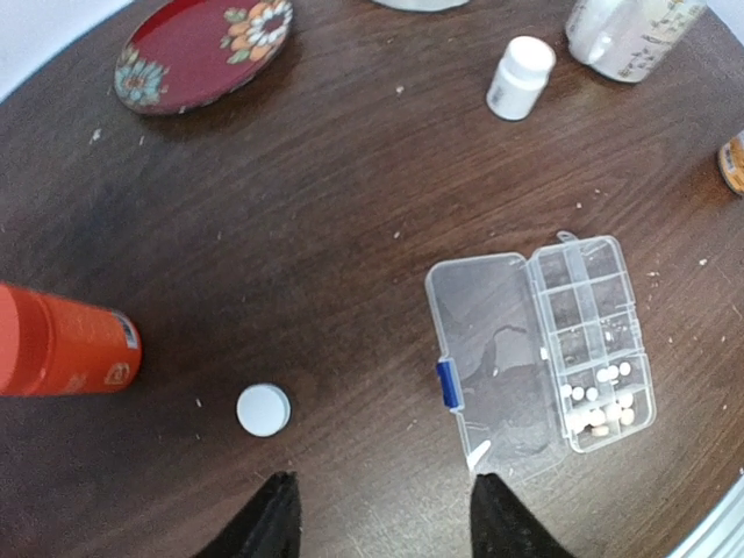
1. If this image were rotated 180 degrees, which side of the gripper would the small white cap located at (x=264, y=409) be on, right or left? Format: JSON
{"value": "right"}
2. Pushing the blue latch away from the small white cap located at (x=264, y=409): left or right, camera view? Format: JSON
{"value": "right"}
3. Moving the small white bottle located at (x=523, y=72) the least distance sideways to touch a side border, which border, right or left, would it touch? Format: JSON
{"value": "right"}
4. Is it wrong to say the blue latch isn't to the right of the orange labelled bottle located at (x=63, y=348)? Format: JSON
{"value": "yes"}
5. Taking x to grow rightward, would the offset dx = x_centre - x_object for the small white bottle located at (x=523, y=72) be negative or positive? Format: JSON
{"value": "negative"}
